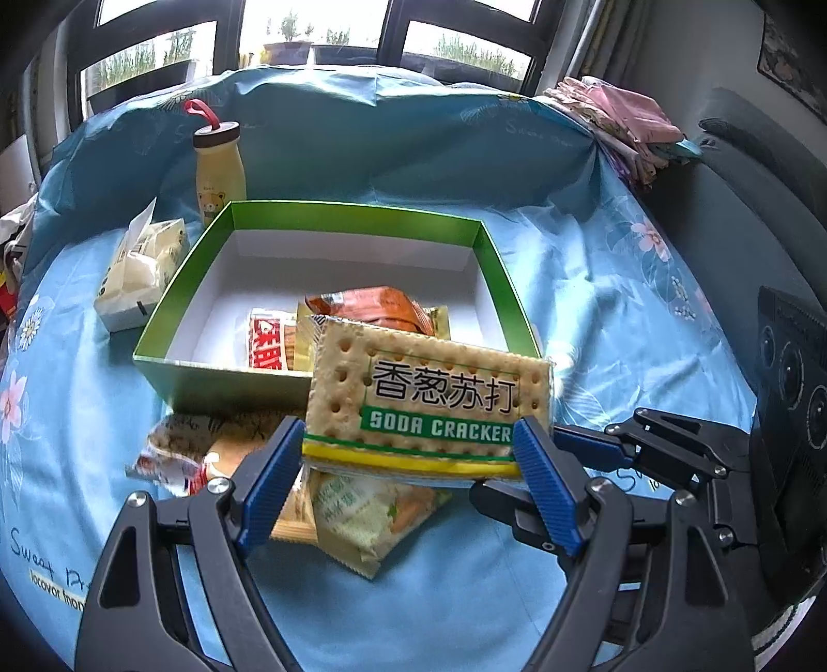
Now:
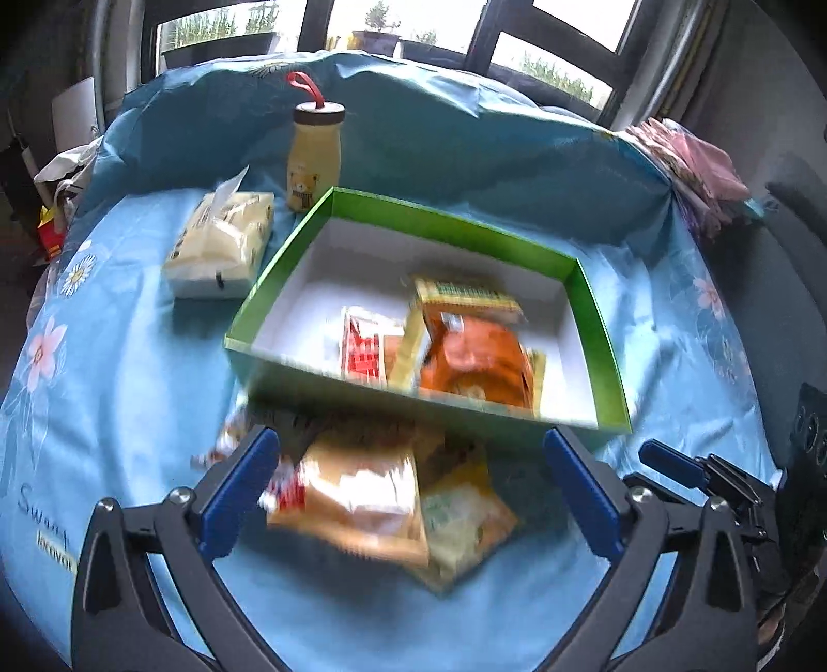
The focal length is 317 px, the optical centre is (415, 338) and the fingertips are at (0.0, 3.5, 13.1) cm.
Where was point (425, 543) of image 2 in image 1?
[307, 519]
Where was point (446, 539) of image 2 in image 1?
[355, 519]
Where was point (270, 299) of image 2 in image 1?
[178, 313]
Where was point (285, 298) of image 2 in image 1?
[199, 311]
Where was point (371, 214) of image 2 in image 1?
[272, 219]
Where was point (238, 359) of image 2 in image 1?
[153, 373]
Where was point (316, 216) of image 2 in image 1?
[214, 231]
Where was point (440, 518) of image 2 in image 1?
[345, 498]
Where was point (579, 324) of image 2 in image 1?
[489, 284]
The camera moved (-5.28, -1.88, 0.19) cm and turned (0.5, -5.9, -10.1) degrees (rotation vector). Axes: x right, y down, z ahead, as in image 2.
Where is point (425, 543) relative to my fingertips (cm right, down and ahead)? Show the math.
In image 1: (307, 519)
Lens distortion: too large to triangulate
Estimated depth ≈ 12.1 cm
Right of the camera ≈ 0.4 cm
Down from the camera ≈ 9.3 cm
Offset = (right, down, depth) - fingertips = (0.4, 9.3, 12.1) - (0.0, 3.5, 13.1) = (0.4, 5.8, -1.0) cm
Between the fingers? no
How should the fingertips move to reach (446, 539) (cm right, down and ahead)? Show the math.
In image 1: (355, 519)
Lens distortion: too large to triangulate
Estimated depth ≈ 15.5 cm
Right of the camera ≈ 1.8 cm
Down from the camera ≈ 11.6 cm
Offset = (right, down, depth) - fingertips = (1.8, 11.6, 15.5) - (0.0, 3.5, 13.1) = (1.8, 8.1, 2.4) cm
Between the fingers? no
